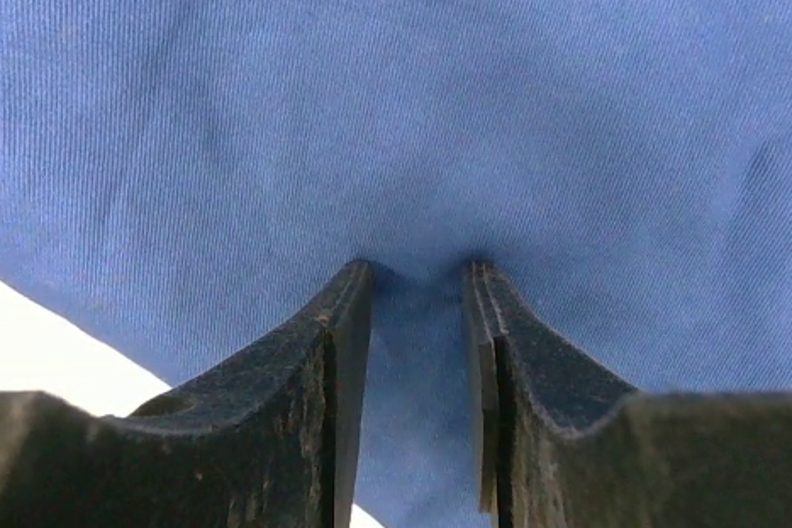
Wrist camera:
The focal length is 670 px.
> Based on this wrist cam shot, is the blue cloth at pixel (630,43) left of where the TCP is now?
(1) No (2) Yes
1
